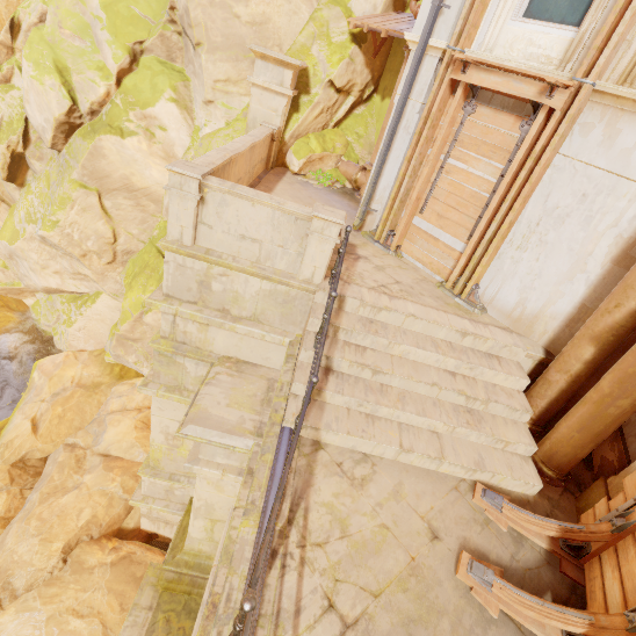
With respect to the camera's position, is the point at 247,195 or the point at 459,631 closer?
the point at 459,631

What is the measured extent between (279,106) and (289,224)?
6140mm

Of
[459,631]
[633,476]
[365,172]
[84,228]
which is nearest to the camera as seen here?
[459,631]

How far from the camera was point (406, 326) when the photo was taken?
5.95 metres

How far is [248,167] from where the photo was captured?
8.43 metres

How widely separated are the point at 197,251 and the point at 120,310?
9.52 m

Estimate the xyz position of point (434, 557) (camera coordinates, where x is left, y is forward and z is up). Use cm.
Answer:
(-126, 395, -259)

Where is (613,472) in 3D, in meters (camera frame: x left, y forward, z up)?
(-4.01, 4.92, -2.10)

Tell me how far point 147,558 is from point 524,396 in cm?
978

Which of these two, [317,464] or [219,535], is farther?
[219,535]

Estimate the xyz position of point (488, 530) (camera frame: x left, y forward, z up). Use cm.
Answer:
(-204, 438, -256)

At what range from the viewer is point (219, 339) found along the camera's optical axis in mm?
6650

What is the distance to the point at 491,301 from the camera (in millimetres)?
6812

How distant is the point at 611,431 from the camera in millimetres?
4716

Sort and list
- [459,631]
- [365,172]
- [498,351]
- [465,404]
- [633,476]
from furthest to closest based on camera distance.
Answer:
[365,172]
[498,351]
[465,404]
[633,476]
[459,631]

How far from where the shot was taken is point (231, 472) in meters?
6.09

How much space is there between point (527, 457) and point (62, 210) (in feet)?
44.0

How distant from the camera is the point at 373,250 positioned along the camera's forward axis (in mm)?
7885

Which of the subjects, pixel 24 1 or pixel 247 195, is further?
pixel 24 1

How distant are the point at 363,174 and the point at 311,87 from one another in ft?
8.85

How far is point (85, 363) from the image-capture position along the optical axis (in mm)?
13422

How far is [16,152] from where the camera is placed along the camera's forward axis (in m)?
12.6

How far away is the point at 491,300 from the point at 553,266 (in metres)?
1.16
